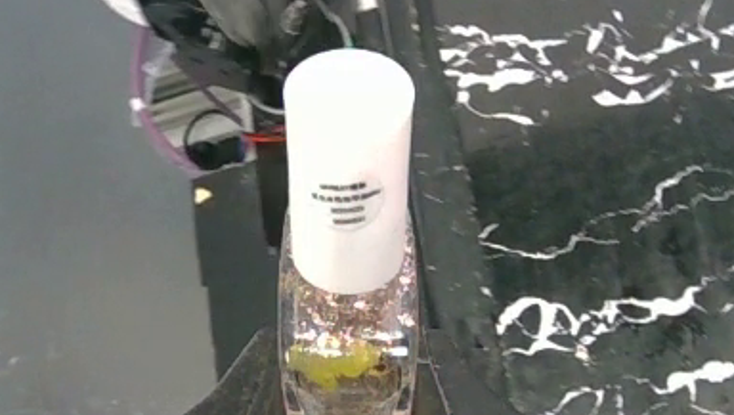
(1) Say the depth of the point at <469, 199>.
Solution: ~0.420 m
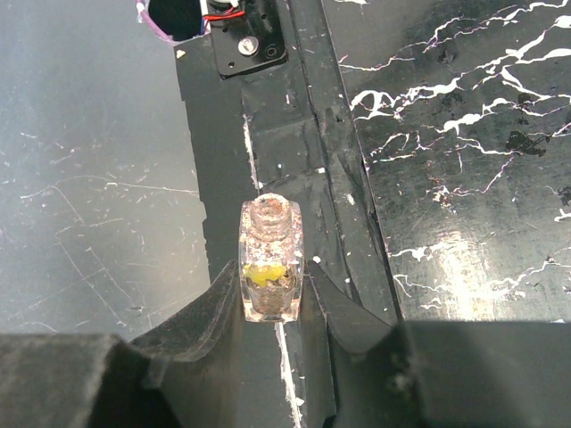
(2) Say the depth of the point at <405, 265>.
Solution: ~0.305 m
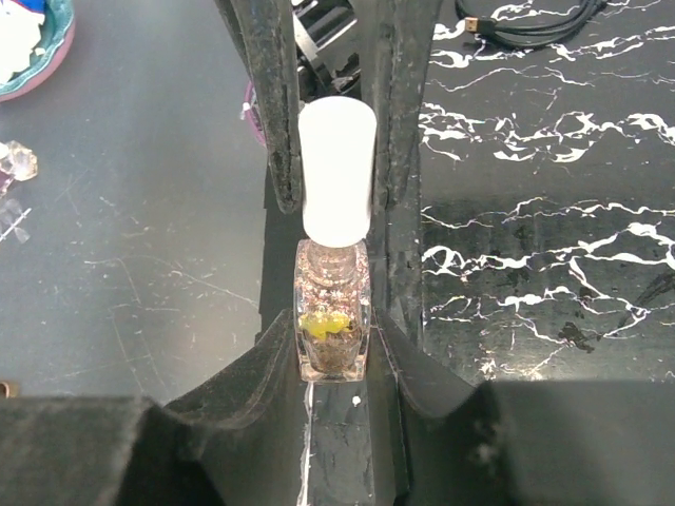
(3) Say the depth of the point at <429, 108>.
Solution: ~0.458 m
